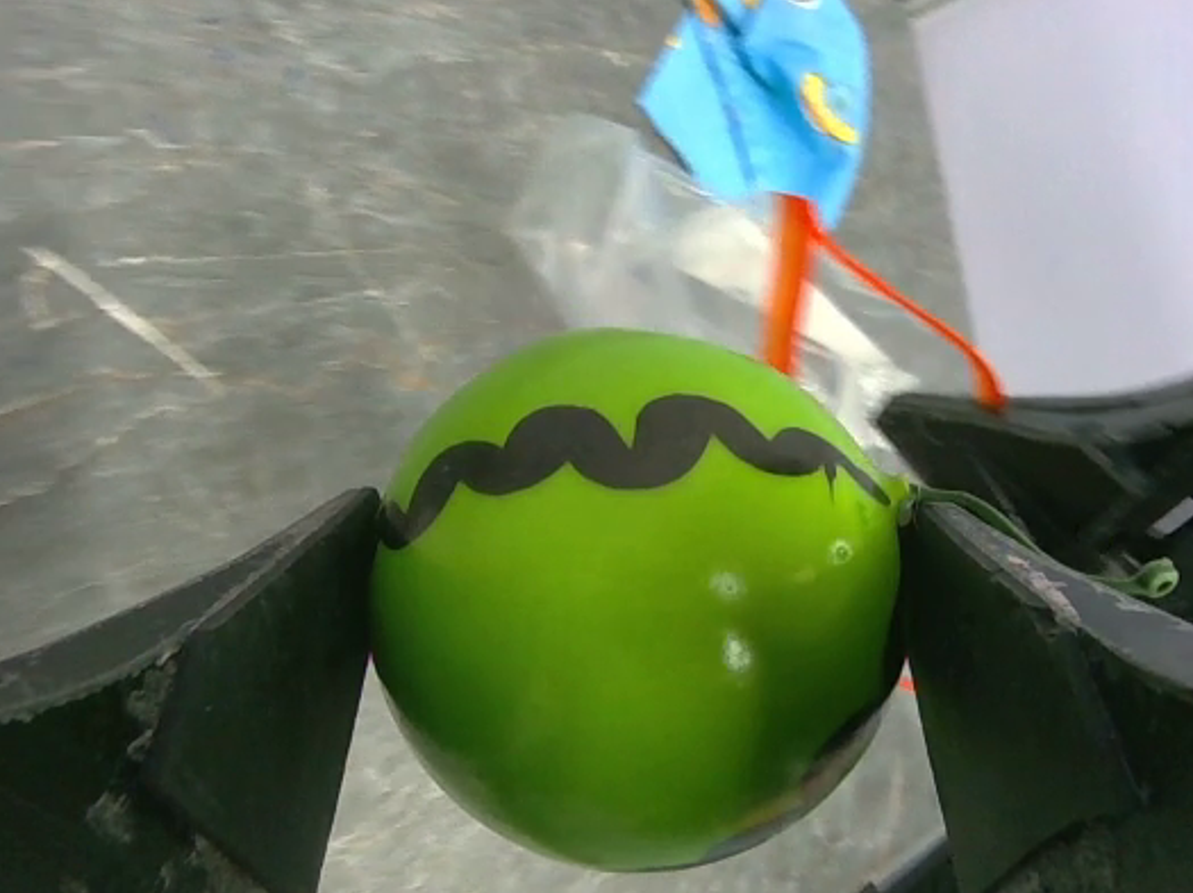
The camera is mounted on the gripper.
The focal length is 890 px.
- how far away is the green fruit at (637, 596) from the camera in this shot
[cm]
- 10.3 centimeters
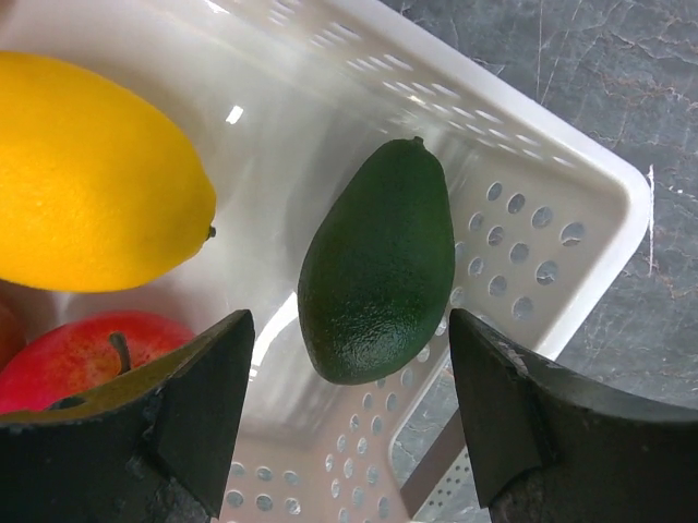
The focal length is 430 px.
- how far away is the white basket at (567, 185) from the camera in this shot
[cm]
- 14.0 centimeters
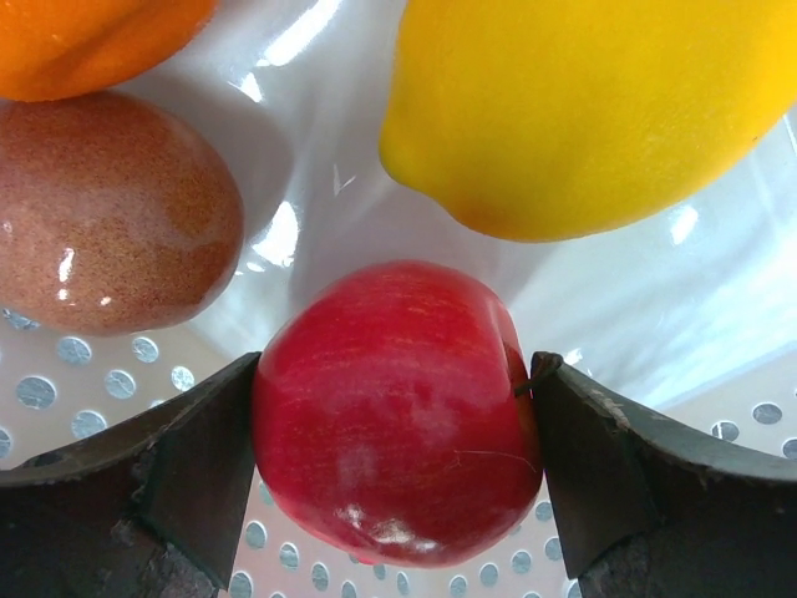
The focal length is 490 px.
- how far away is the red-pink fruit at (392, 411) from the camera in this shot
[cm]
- 10.4 centimeters
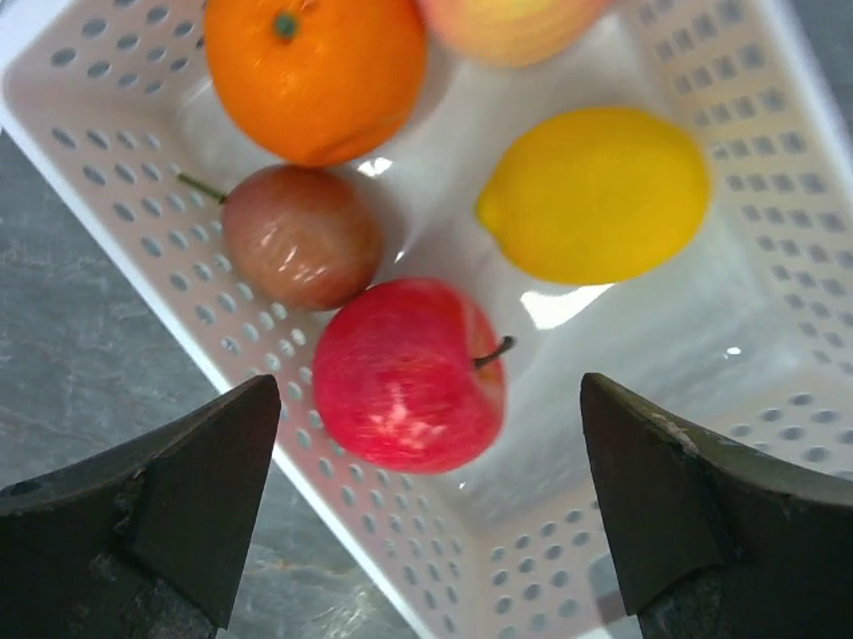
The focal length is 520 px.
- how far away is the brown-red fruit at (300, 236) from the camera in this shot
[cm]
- 19.0 centimeters
